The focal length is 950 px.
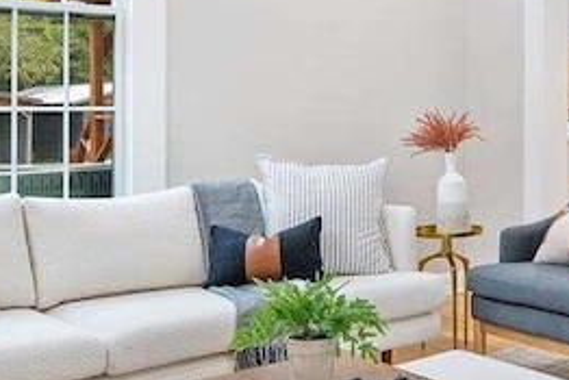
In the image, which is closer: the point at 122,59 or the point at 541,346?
the point at 541,346

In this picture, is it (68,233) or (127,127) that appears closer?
(68,233)

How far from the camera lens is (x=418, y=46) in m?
5.52

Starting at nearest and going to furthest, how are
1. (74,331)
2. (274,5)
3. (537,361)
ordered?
(74,331) < (537,361) < (274,5)

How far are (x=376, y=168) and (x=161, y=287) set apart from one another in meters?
1.10

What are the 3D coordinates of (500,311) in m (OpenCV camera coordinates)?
(0.88, 0.50, 3.80)

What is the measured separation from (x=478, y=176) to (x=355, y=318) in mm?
3433

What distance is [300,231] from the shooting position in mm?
3900

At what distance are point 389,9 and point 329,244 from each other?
1.92 metres

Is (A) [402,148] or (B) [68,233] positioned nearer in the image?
(B) [68,233]

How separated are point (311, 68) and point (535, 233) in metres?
1.64

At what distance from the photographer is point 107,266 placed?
12.3 ft

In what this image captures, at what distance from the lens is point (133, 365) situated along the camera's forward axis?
10.6ft

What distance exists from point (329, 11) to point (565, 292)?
7.59 ft

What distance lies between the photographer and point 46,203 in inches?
147

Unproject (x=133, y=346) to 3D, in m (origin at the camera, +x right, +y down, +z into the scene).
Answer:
(-0.49, 0.51, 3.22)

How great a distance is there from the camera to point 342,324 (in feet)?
7.76

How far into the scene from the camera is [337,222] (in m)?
4.06

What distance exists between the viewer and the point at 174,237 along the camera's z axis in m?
3.93

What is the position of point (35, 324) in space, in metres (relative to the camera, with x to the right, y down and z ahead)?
(-0.80, 0.44, 3.25)

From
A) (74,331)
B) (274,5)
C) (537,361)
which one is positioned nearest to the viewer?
(74,331)

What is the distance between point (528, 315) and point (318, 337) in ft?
5.02

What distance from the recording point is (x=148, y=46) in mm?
4551
